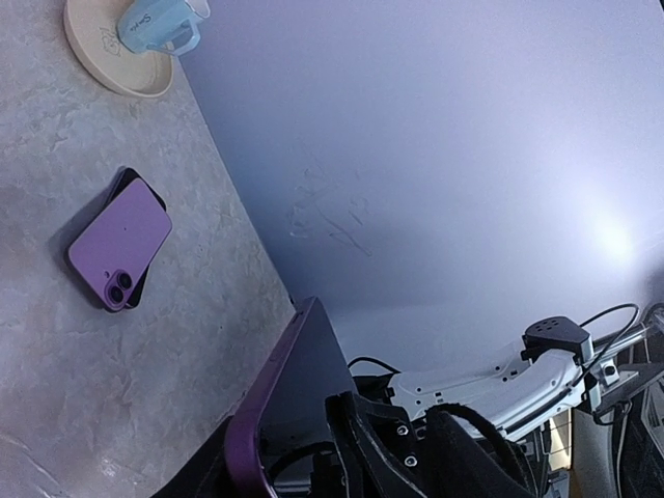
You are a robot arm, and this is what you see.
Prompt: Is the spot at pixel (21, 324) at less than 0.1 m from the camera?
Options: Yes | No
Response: No

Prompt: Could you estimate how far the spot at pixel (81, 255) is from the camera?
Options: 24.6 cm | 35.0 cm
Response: 24.6 cm

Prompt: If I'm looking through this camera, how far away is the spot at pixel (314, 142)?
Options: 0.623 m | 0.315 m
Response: 0.623 m

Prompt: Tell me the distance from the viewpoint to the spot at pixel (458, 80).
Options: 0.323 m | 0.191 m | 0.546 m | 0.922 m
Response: 0.546 m

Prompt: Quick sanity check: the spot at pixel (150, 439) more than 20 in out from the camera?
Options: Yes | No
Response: No

